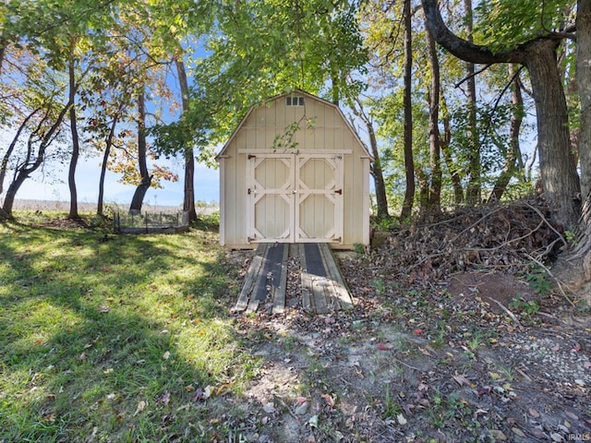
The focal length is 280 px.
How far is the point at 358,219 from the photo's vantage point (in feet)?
20.6

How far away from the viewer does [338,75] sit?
855 centimetres

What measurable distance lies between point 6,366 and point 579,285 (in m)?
5.73

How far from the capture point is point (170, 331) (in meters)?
2.96

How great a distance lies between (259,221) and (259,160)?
135 centimetres

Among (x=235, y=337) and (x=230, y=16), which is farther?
(x=230, y=16)

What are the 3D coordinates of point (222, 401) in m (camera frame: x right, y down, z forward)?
(-0.53, 1.31, 2.02)

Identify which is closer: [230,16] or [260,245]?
[230,16]

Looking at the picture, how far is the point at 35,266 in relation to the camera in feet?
16.1

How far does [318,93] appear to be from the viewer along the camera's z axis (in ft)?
37.3

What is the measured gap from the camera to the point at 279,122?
20.1 feet

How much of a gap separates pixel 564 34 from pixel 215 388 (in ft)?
20.3

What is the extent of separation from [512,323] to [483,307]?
0.34m

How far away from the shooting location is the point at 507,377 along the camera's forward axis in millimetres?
2205

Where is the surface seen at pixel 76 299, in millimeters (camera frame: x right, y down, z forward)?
(-2898, 1031, 3676)

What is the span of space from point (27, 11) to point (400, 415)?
6.15 meters

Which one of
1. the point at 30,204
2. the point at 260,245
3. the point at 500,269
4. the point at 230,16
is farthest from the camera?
the point at 30,204

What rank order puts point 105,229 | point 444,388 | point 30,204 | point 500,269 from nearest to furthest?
point 444,388 → point 500,269 → point 105,229 → point 30,204

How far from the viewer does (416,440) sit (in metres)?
1.70

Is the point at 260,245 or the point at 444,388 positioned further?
the point at 260,245

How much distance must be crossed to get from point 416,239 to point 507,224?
1.34m

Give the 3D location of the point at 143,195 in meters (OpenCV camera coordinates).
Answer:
(-5.67, -0.98, 10.38)

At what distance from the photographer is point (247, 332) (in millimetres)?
3006
